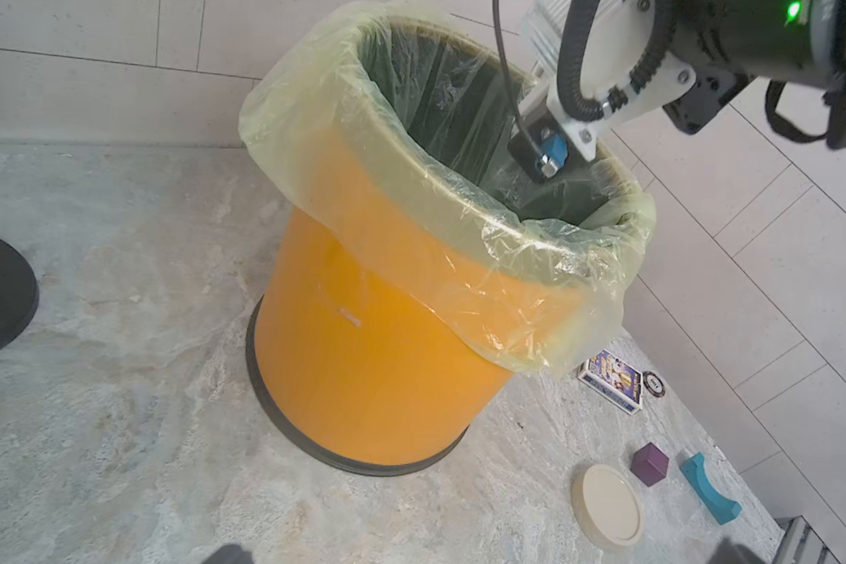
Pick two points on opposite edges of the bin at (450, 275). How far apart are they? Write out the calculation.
True span ≈ 24.0 cm
Edge pixels: (253, 91), (523, 372)
Span in pixels = √((523 − 253)² + (372 − 91)²) = 390 px
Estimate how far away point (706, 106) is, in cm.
28.8
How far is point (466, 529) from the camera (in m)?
0.417
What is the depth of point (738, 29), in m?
0.204
